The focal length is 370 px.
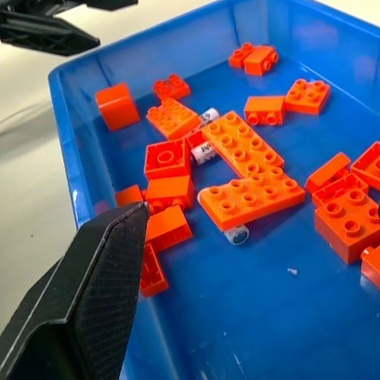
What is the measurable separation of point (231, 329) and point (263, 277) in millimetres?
33

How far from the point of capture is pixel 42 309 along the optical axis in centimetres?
6.0

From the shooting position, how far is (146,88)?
36.9 cm

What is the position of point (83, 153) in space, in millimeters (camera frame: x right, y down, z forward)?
(-72, -26, 256)

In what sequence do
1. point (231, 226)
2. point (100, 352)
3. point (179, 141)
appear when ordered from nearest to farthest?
1. point (100, 352)
2. point (231, 226)
3. point (179, 141)

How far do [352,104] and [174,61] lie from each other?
17.8 centimetres

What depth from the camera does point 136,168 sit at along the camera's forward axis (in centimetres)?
29.4

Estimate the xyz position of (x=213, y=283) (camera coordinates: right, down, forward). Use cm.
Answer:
(1.4, 5.1, 20.2)

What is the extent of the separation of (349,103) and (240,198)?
0.126 m

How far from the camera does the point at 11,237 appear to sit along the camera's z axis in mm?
291

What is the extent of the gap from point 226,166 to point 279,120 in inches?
2.27

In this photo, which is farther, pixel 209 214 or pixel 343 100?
pixel 343 100

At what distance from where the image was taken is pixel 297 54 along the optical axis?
328 mm

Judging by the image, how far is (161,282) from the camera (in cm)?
20.3

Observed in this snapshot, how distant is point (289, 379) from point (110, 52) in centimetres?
30.2

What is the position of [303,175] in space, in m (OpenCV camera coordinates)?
(0.075, -0.009, 0.239)

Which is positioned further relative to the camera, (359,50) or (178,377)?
(359,50)

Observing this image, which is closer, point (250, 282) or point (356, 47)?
point (250, 282)

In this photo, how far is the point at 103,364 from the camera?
6.7cm

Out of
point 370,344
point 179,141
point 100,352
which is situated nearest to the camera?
point 100,352

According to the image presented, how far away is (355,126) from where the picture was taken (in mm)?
253

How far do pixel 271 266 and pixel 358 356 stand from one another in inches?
2.36

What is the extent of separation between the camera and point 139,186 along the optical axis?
277 millimetres
